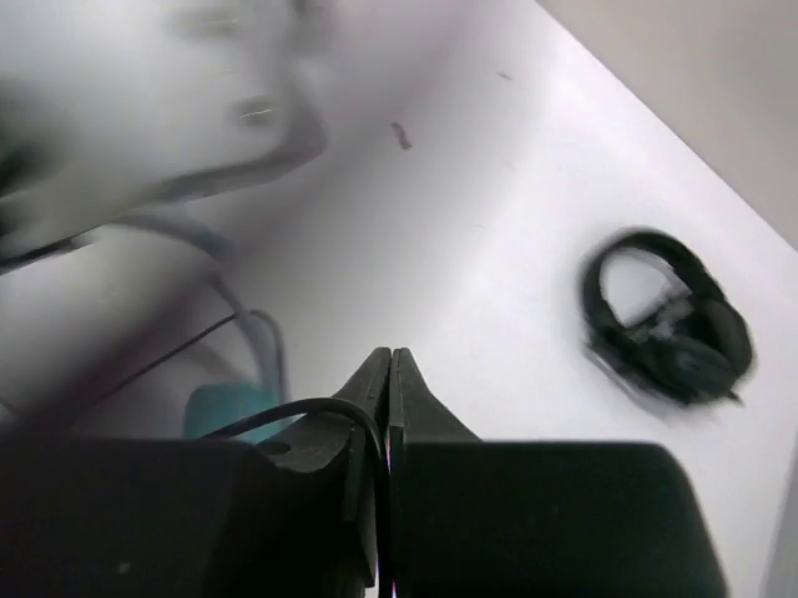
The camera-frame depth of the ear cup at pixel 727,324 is 470 mm.
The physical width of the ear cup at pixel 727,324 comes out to 31 mm.
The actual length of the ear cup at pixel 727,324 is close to 71 mm.
